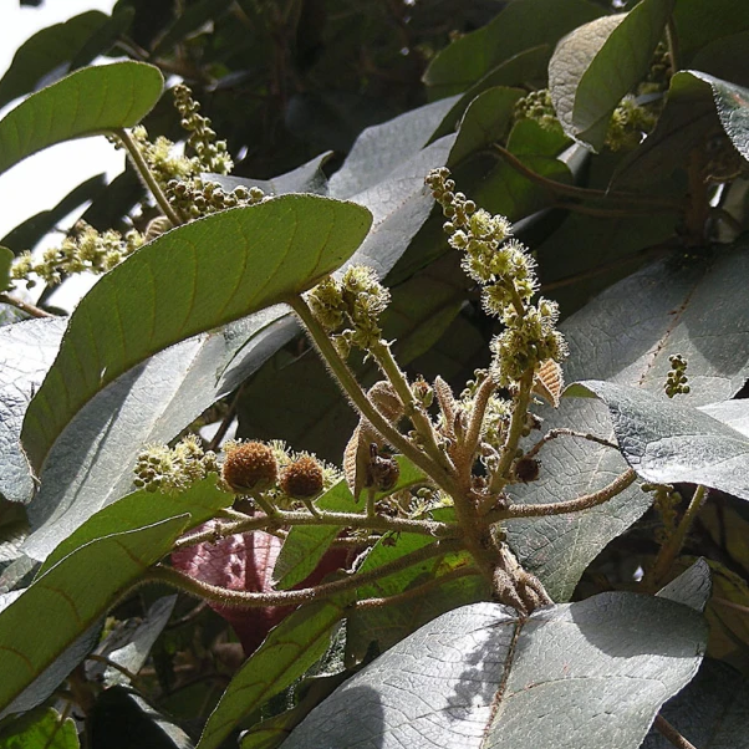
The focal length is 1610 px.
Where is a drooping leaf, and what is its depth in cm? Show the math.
Position in the image: (520, 678)
Opposite edges: (289, 738), (703, 645)
Size in the image = √((703 - 289)² + (738 - 645)²) = 424 px
Physical size ≈ 7.5 cm
Distance = focal length · physical size / size in the image = 1610 · 7.5 / 424 = 28.5 cm
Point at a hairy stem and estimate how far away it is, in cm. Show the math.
Position in the image: (294, 594)
Opposite edges: (149, 581), (458, 546)
Size in the image = √((458 - 149)² + (581 - 546)²) = 311 px
Physical size ≈ 6.0 cm
Distance = focal length · physical size / size in the image = 1610 · 6.0 / 311 = 31.1 cm
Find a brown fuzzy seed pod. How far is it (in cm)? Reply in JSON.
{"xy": [250, 468], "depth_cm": 29.6}
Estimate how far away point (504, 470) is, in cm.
30.2
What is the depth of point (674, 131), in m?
0.403
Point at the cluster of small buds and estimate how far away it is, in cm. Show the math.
Position in the image: (500, 284)
Opposite edges: (443, 167), (538, 363)
Size in the image = √((538 - 443)² + (363 - 167)²) = 218 px
Physical size ≈ 3.9 cm
Distance = focal length · physical size / size in the image = 1610 · 3.9 / 218 = 28.8 cm
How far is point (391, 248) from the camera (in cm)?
38.4
